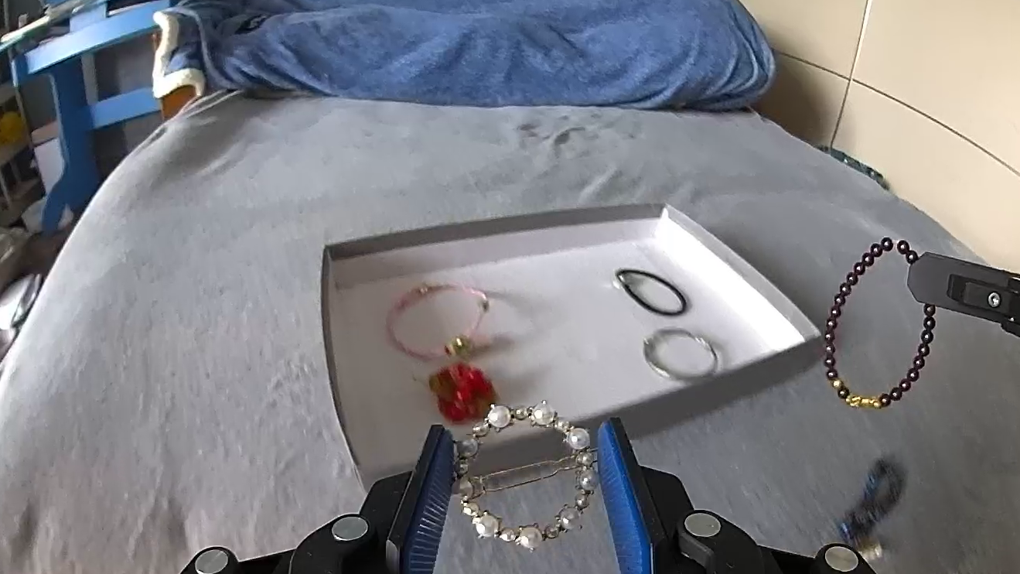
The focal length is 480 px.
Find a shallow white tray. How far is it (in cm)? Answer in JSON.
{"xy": [564, 334], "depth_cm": 30.7}
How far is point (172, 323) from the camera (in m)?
0.268
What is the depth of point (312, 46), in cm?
75.1
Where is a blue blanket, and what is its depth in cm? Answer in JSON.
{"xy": [637, 30], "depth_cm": 89.3}
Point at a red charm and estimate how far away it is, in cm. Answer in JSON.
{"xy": [461, 390], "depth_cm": 24.4}
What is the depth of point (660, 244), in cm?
41.1
